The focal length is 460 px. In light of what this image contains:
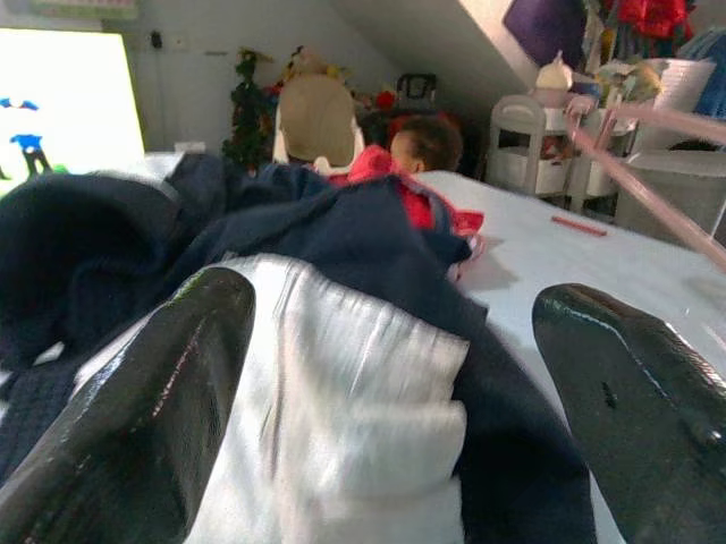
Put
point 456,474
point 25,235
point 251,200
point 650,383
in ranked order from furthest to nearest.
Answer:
point 251,200 → point 25,235 → point 456,474 → point 650,383

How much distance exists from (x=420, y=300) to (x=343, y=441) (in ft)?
0.211

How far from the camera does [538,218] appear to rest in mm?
640

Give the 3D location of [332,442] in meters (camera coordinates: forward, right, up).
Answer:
(0.163, -0.013, -0.060)

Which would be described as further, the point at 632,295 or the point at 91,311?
the point at 632,295

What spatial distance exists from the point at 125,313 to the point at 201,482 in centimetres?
20.1

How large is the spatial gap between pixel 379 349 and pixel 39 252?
0.642ft

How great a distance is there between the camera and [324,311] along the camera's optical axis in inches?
7.11

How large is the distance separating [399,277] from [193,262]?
12.3 cm

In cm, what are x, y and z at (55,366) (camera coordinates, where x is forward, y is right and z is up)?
(22.5, -15.4, -4.6)

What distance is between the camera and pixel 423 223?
418 mm

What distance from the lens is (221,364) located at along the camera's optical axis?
8.1cm

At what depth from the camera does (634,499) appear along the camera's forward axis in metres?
0.071

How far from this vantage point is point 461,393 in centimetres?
18.0

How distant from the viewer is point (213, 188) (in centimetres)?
31.6

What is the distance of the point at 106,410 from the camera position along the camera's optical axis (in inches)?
2.25

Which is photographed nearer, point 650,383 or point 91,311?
point 650,383

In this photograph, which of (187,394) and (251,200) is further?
(251,200)

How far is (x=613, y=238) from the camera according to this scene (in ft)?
1.871

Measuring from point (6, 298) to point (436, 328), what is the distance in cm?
22.8

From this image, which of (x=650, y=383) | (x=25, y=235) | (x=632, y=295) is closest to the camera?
(x=650, y=383)

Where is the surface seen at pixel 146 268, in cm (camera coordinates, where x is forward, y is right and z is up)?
(25.1, -12.1, 0.2)

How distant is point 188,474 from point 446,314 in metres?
0.136
